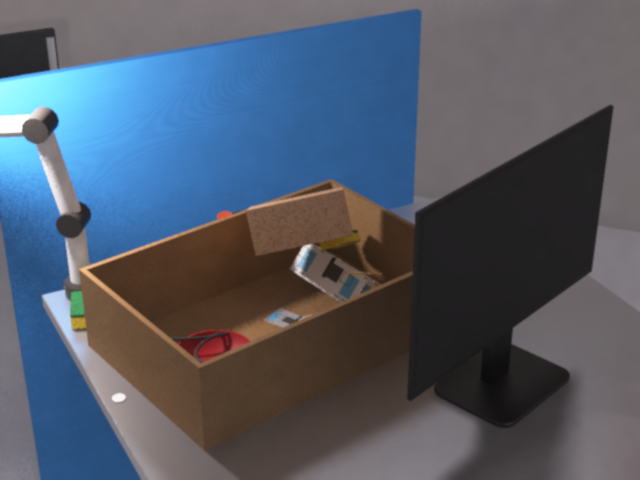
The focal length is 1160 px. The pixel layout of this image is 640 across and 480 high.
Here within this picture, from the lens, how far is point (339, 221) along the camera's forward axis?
2156 millimetres

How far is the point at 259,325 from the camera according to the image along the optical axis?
2.269 m

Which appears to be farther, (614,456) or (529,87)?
(529,87)

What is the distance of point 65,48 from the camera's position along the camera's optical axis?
16.785ft

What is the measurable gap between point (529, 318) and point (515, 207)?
450 millimetres

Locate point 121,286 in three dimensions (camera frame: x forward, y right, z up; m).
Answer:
(2.197, -0.378, -0.088)

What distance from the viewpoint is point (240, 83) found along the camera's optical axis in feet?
8.793

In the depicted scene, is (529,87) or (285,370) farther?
(529,87)

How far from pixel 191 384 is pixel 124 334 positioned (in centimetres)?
22.0

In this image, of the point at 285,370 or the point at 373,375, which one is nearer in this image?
the point at 285,370

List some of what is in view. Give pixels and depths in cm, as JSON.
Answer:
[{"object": "monitor", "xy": [503, 272], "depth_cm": 195.2}]

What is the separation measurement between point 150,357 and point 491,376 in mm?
608

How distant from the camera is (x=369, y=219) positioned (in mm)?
2377

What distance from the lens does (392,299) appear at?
82.79 inches

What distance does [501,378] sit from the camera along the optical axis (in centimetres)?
210.3

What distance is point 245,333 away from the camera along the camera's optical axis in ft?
7.363

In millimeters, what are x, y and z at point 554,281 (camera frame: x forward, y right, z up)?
(2111, 429, -76)

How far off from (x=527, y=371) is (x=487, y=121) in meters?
2.566
